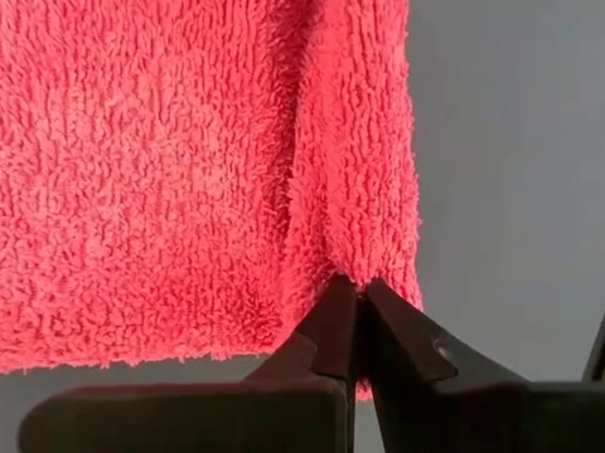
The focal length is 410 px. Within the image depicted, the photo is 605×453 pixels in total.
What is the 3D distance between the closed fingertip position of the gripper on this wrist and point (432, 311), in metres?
0.044

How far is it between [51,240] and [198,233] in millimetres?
34

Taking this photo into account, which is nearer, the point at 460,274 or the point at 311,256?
the point at 311,256

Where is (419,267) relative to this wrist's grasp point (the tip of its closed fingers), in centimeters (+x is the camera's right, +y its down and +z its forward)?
(2.4, -0.6, 2.7)

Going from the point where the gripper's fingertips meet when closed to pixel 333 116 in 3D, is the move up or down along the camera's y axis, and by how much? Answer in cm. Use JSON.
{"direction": "up", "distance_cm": 4.7}

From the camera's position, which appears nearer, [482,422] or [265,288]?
[482,422]

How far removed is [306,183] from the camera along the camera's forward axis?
0.337 ft

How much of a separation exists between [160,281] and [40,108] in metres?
0.049

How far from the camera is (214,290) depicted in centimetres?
10.9

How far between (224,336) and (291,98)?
6.6 cm

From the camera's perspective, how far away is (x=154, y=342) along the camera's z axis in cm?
10.8

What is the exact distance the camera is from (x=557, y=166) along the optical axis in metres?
0.148

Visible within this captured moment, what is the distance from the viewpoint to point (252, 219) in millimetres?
109

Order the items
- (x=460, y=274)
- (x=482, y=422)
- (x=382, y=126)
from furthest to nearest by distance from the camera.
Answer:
1. (x=460, y=274)
2. (x=382, y=126)
3. (x=482, y=422)

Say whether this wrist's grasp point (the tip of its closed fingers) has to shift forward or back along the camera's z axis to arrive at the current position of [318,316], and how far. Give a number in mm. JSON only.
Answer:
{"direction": "back", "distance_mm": 26}

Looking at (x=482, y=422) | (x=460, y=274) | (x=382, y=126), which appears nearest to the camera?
(x=482, y=422)

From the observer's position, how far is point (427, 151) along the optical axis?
133 millimetres

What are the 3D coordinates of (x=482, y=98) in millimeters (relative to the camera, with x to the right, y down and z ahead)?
(61, -44, 136)

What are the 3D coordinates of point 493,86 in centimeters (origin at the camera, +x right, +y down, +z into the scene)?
(6.6, -4.8, 13.7)

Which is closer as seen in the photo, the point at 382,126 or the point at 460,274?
the point at 382,126

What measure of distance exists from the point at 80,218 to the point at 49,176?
0.038ft

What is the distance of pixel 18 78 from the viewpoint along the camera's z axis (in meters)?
0.096

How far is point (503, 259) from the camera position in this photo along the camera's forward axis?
5.71 inches

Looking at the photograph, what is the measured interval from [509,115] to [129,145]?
123 mm

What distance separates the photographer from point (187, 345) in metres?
0.110

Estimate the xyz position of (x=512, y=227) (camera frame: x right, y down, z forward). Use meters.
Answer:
(0.076, 0.000, 0.145)

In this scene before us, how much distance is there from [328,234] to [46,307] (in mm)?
71
